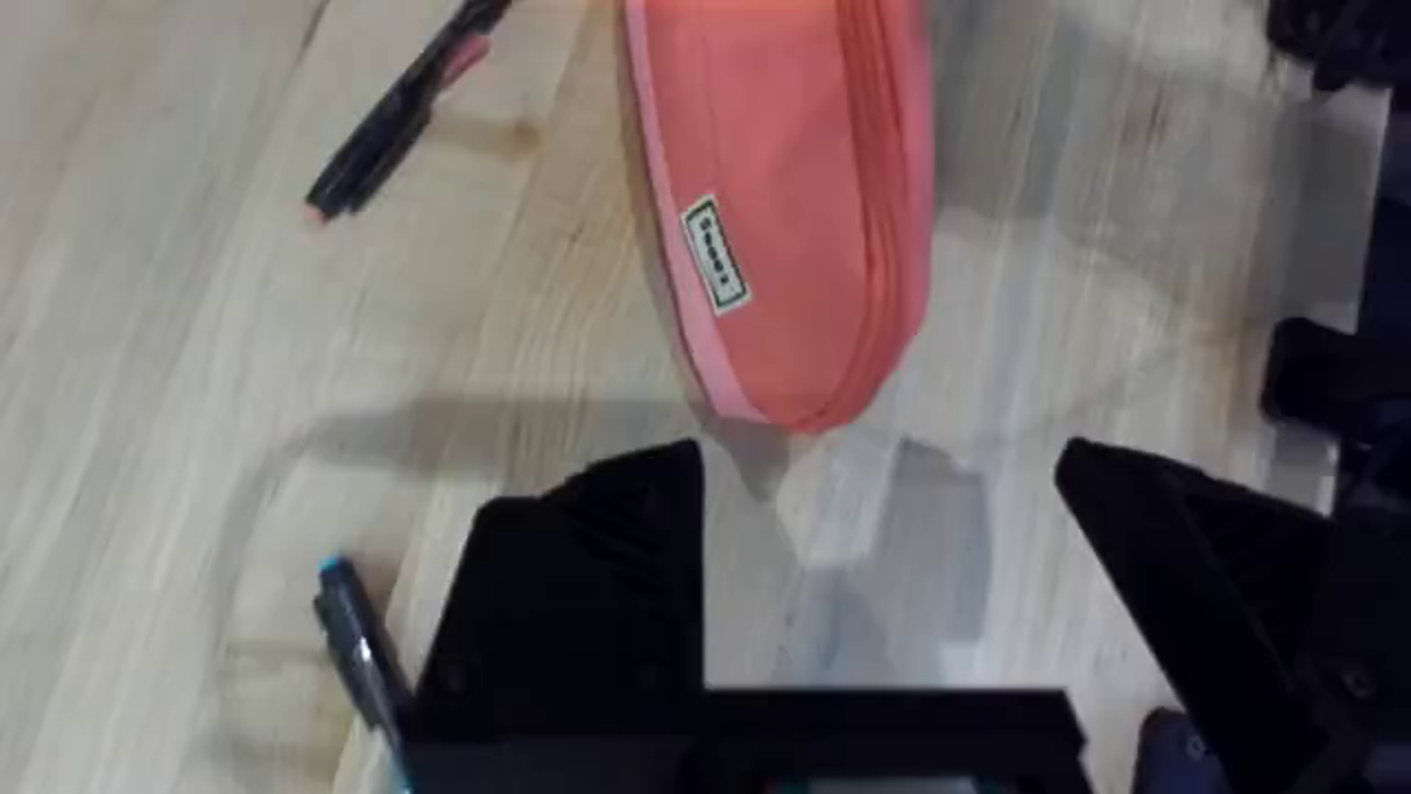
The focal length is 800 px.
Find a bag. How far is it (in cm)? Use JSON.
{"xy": [777, 210], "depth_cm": 24.7}
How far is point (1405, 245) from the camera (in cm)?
36.4
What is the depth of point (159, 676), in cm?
26.0
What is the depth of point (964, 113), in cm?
33.6
